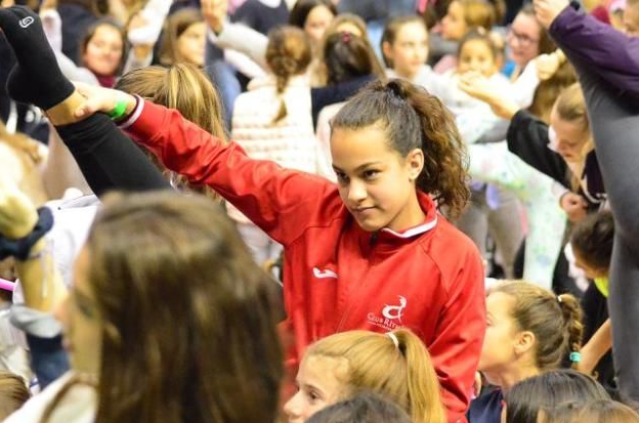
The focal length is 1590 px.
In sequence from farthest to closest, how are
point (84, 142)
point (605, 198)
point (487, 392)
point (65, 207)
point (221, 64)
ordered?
point (221, 64) → point (605, 198) → point (487, 392) → point (65, 207) → point (84, 142)

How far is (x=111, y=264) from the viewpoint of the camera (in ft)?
5.52

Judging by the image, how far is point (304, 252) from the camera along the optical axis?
3.27 m

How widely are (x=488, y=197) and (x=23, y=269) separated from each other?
16.5 feet

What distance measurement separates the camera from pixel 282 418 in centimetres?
182

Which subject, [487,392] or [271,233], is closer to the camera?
[271,233]

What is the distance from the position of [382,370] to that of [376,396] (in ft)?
1.42

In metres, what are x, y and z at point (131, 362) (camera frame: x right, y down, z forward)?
(-0.20, 0.16, 1.68)

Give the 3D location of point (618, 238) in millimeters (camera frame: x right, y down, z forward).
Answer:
(866, 77, 4595)

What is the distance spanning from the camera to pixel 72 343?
5.69ft

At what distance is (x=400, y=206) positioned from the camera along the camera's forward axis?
3.22 metres

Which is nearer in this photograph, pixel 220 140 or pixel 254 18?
pixel 220 140

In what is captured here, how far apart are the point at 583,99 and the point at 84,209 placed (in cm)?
209

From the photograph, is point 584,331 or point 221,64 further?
point 221,64

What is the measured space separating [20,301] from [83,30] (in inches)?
254

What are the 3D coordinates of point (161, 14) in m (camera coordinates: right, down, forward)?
(-0.81, -1.01, 8.21)

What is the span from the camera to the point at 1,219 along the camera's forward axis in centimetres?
183

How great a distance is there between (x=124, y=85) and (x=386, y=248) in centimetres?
66

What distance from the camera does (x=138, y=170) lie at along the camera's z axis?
9.33 feet

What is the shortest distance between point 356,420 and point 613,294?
2.34m

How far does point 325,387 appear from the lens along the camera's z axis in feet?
9.66

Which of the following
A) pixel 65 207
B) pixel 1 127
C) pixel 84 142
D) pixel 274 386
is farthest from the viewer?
pixel 1 127

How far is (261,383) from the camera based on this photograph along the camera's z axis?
68.6 inches
